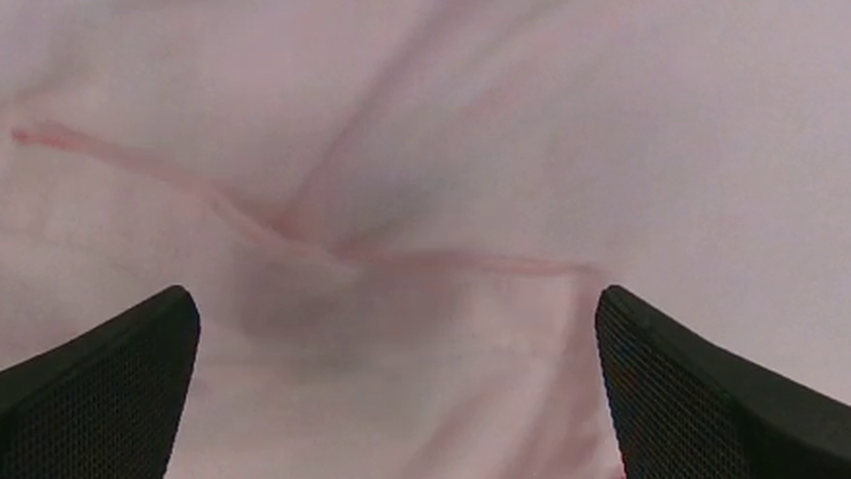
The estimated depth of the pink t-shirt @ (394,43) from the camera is 18.4 centimetres.
